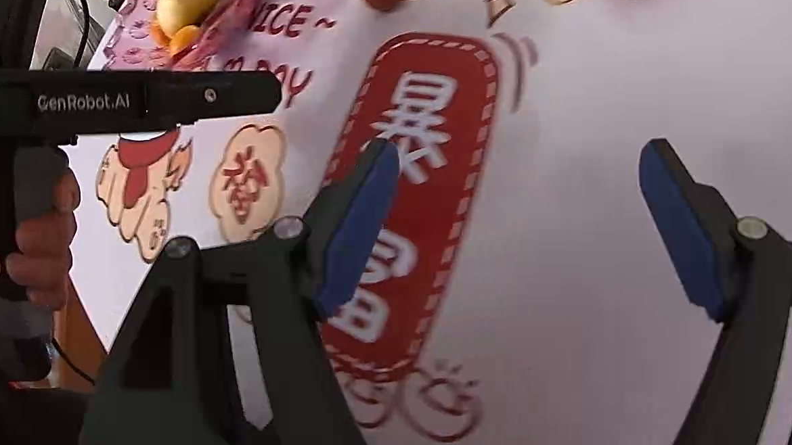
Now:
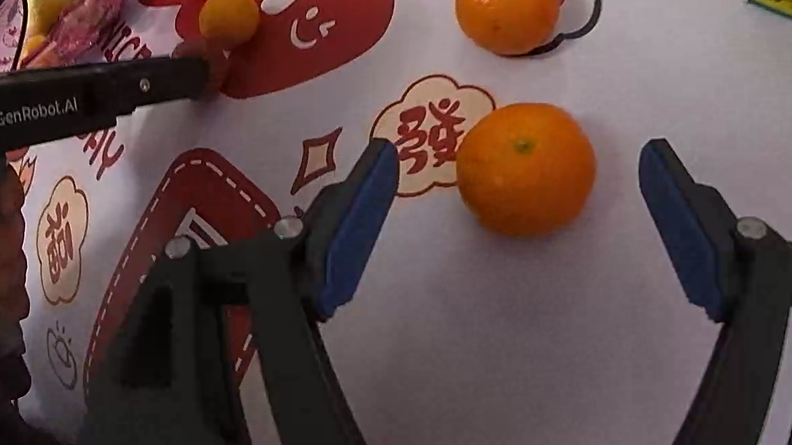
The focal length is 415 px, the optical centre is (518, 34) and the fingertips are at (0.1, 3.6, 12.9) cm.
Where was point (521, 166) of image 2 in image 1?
out of view
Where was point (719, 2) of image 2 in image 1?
out of view
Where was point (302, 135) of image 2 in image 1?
out of view
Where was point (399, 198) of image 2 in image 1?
[562, 4]
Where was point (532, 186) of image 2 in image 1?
out of view
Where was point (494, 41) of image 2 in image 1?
out of view
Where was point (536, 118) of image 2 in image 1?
out of view
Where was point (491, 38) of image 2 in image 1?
out of view
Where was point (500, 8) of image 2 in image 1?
out of view
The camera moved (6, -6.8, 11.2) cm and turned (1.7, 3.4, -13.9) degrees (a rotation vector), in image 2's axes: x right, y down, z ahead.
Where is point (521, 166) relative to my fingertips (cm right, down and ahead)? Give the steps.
Match in image 1: out of view, so can't triangulate
Estimated depth ≈ 11.8 cm
Right of the camera = (x - centre x) · depth / focal length = (521 - 518) · 11.8 / 415 = 0.1 cm
Down from the camera = (y - centre y) · depth / focal length = (166 - 34) · 11.8 / 415 = 3.8 cm
From the fingertips = (right, down, depth) - fingertips = (0.1, 3.8, 11.8) - (0.1, 3.6, 12.9) = (0.0, 0.2, -1.1) cm
Between the fingers? yes
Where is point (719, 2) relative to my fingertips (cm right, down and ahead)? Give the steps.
Match in image 1: out of view, so can't triangulate
Estimated depth ≈ 20.3 cm
Right of the camera ≈ 10.8 cm
Down from the camera ≈ -1.7 cm
From the fingertips = (right, down, depth) - fingertips = (10.8, -1.7, 20.3) - (0.1, 3.6, 12.9) = (10.7, -5.3, 7.4) cm
Between the fingers? no
